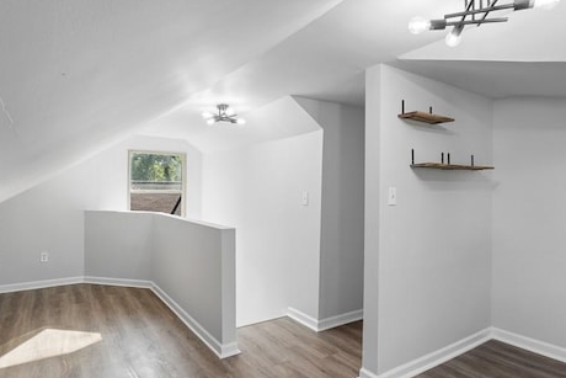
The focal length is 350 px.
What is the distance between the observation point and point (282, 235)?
3.98 meters

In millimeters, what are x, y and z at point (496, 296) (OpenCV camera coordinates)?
(1982, 994, 3120)

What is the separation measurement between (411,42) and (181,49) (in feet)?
4.93

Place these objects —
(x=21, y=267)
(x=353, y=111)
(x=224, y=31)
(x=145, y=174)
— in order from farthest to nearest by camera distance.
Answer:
(x=145, y=174) > (x=21, y=267) > (x=353, y=111) > (x=224, y=31)

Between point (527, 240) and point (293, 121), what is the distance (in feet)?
7.88

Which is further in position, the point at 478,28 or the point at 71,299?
the point at 71,299

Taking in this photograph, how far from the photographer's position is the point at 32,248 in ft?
15.4

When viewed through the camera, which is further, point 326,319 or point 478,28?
point 326,319

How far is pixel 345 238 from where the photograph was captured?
11.7 ft

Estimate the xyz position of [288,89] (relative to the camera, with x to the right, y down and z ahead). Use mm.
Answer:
(56, -867, 3064)

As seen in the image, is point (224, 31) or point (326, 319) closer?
point (224, 31)

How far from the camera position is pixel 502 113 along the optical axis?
3.08 metres

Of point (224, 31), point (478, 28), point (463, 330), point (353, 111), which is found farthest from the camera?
point (353, 111)

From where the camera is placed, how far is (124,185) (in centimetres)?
534

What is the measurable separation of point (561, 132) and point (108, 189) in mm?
5415

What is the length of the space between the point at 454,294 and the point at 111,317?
3.34 meters

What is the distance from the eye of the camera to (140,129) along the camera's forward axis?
4676 mm

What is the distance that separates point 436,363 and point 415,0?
2.54 m

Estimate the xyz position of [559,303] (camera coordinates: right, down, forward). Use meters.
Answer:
(2.28, 0.95, 2.75)

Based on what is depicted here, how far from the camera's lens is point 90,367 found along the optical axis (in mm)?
2635

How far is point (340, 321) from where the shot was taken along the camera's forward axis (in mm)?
3489

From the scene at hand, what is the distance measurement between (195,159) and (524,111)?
15.6 feet

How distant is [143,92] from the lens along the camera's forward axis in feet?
5.04
